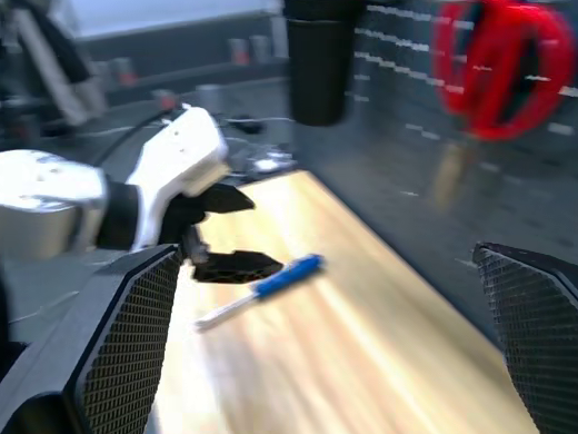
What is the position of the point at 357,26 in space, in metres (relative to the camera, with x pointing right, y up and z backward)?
(0.058, 0.162, -0.371)

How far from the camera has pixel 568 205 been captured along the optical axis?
27.3 centimetres

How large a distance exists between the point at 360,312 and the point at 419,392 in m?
0.101

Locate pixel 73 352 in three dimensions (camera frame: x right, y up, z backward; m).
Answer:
(-0.031, -0.019, -0.062)

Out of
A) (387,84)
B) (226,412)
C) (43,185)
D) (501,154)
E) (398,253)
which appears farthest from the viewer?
(398,253)

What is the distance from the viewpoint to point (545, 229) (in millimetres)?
295

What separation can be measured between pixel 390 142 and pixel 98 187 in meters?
0.282

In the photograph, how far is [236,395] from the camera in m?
0.371

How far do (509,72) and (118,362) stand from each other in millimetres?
260

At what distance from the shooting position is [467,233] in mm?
375

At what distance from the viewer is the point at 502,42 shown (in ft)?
0.805

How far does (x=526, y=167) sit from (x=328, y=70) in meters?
0.178

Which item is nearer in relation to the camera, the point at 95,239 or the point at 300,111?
the point at 95,239

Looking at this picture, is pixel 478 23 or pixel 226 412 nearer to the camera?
pixel 478 23

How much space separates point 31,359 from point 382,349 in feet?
1.208

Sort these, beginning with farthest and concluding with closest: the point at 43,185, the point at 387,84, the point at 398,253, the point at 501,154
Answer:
the point at 398,253
the point at 387,84
the point at 501,154
the point at 43,185

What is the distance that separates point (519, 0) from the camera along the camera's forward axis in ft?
0.852

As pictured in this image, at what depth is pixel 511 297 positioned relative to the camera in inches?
3.59

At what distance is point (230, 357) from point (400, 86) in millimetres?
293

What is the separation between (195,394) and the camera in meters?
0.376

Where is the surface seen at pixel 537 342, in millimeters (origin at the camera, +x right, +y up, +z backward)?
(46, -23, -81)

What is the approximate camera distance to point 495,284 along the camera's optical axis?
0.099 meters

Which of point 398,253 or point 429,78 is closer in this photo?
point 429,78
